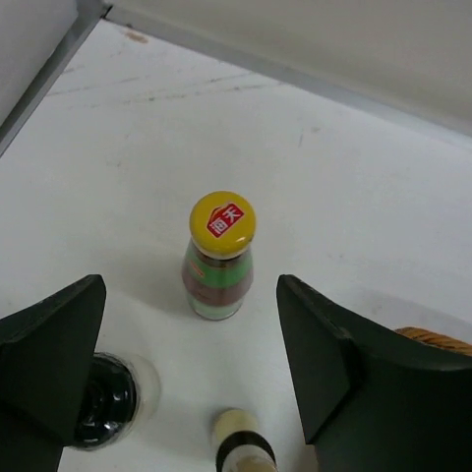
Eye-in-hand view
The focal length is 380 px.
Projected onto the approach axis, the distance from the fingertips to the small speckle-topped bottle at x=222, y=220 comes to 4.4 centimetres.
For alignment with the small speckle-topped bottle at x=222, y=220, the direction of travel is right.
